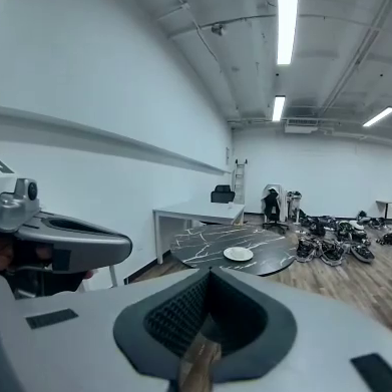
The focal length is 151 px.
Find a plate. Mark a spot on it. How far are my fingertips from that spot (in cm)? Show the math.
Where the fingertips would meet: at (203, 260), depth ≈ 10.7 cm
Plate: at (239, 253), depth ≈ 74.4 cm
Ahead = object depth - fingertip depth = 74.4 - 10.7 = 63.7 cm
Right of the fingertips ≈ 14.3 cm
Down from the fingertips ≈ 28.2 cm
Straight-line distance = √(ahead² + right² + down²) = √(63.7² + 14.3² + 28.2²) = 71.1 cm
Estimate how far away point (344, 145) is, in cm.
393.6
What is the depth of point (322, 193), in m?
4.18
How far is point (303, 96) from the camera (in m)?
3.20
